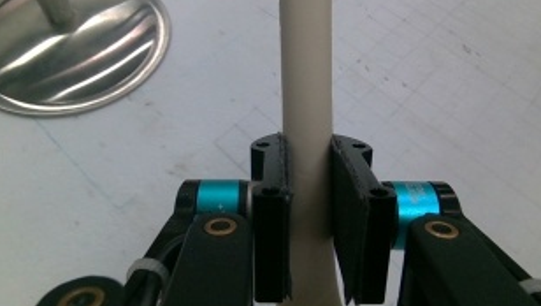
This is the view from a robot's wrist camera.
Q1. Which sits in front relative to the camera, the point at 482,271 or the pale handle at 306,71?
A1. The point at 482,271.

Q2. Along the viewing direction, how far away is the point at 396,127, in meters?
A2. 0.268 meters.

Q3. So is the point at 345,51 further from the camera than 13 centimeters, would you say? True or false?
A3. True.

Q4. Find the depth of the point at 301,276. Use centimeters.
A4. 10.1 centimeters.

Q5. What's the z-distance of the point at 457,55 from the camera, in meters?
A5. 0.308 meters.

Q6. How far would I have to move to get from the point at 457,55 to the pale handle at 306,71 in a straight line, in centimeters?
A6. 26.6 centimeters.

